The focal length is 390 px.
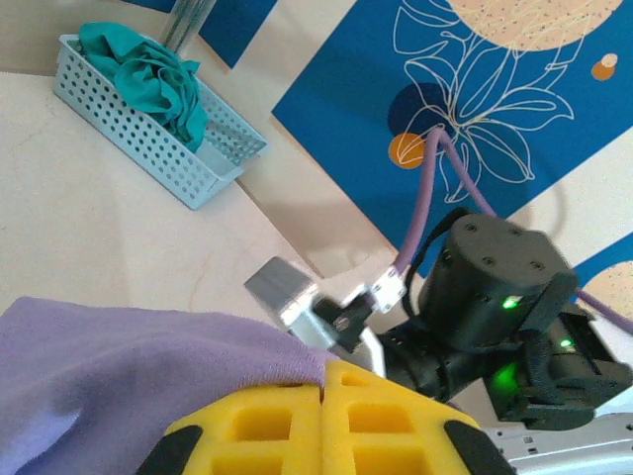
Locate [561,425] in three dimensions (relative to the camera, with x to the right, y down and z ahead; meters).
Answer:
(0.157, 0.120, 0.247)

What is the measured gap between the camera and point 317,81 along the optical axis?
67.4 cm

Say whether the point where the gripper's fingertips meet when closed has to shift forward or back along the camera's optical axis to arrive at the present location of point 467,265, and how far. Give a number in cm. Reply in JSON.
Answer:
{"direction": "forward", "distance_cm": 10.4}

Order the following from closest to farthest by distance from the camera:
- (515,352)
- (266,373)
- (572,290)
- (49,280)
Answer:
(266,373) → (572,290) → (515,352) → (49,280)

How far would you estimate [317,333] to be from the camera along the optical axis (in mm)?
173

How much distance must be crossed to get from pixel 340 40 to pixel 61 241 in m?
0.509

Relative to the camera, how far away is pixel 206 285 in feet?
1.727

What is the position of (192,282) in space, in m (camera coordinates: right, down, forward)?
(-0.165, 0.060, 0.515)

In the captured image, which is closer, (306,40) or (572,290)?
(572,290)

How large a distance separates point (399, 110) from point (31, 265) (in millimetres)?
545

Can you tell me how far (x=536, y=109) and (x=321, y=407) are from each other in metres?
0.624

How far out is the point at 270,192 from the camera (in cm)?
76.7

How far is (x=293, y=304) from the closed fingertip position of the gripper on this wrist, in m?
0.077

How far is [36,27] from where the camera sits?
53.7 centimetres

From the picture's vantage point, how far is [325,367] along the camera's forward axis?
83mm

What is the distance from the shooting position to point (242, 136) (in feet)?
2.397

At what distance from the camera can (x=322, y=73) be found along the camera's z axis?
667mm

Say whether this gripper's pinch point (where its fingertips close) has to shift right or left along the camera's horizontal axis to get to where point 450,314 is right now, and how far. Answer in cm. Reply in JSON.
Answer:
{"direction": "right", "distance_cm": 7.2}

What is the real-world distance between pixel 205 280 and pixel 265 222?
21.2 centimetres

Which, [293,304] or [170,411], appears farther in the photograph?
[293,304]

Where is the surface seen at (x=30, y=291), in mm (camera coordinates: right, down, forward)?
(-279, 53, 374)

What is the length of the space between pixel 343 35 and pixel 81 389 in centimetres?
66.3

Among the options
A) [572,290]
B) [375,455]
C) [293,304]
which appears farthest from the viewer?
[572,290]

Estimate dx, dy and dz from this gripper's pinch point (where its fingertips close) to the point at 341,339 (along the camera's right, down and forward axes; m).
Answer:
(0.010, 0.012, 0.085)

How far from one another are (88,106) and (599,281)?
0.808 m

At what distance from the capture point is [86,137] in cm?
55.2

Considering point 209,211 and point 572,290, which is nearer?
point 572,290
